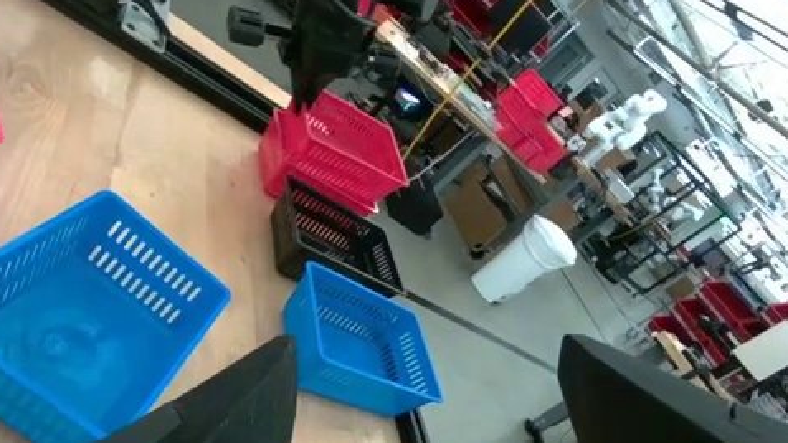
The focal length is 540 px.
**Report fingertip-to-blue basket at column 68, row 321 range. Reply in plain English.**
31.6 cm from the fingertips.

